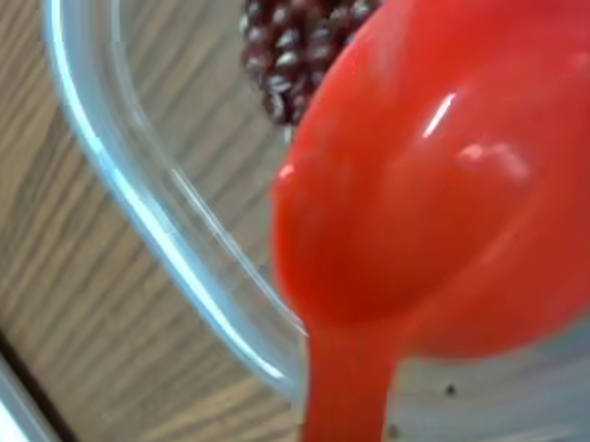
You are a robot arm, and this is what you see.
is the surface at (409, 162) further away than 6 centimeters from cam
Write 1 for yes and 0 for no.
=> 1
How far away from the viewer does the surface at (379, 50) sit?
=> about 10.2 centimeters
What's the camera's distance to the red spoon at (487, 136)?
=> about 9.5 centimeters
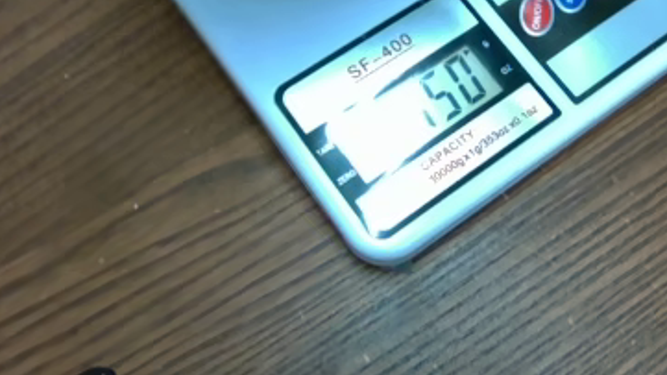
is the scale at (254, 24) further away than 50 centimeters from cam
Write 1 for yes and 0 for no.
=> 0
How far away from the viewer does the surface at (375, 235) sit?
=> about 16.7 centimeters
What's the camera's distance to the surface at (181, 322)?
=> about 18.1 centimeters
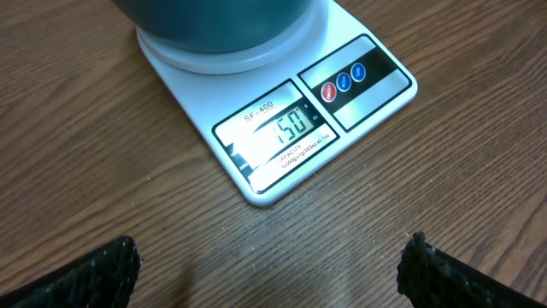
is the bowl at (214, 18) further away than 6 centimeters from cam
Write 1 for yes and 0 for no.
=> 1
How far away from the viewer does the scale at (359, 85) sit?
=> about 19.8 centimeters
What's the camera's distance to the surface at (38, 252)?
=> about 17.3 centimeters
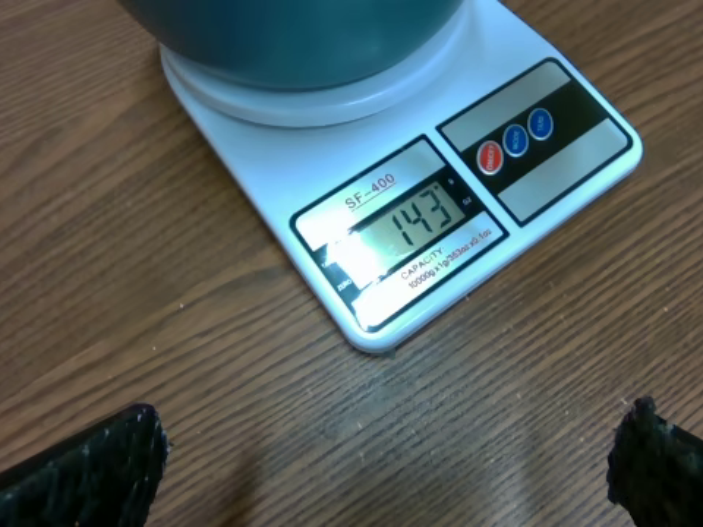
is the scale at (279, 161) further away than 9 centimeters from cam
Write 1 for yes and 0 for no.
=> 1
How far away from the viewer does the surface at (362, 94) sit?
=> about 18.9 centimeters
What's the camera's distance to the display at (418, 220)?
=> about 18.4 centimeters
